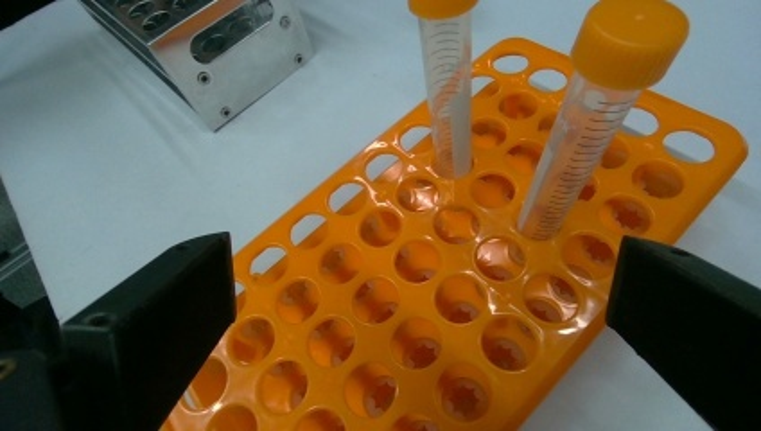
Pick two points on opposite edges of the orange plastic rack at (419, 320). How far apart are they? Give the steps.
Real size: about 12.1 cm
Edge pixels: (331, 177), (560, 374)
Size in the image = sqrt((560 - 331)^2 + (374 - 177)^2) = 302 px
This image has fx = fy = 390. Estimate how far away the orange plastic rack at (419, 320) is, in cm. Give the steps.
Distance from the camera = focal length * real size / size in the image = 390 * 12.1 / 302 = 15.6 cm
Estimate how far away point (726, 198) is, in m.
0.192
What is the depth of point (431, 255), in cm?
15.8
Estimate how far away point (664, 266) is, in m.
0.074
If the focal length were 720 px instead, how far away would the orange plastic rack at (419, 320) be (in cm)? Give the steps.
Distance from the camera = focal length * real size / size in the image = 720 * 12.1 / 302 = 28.8 cm
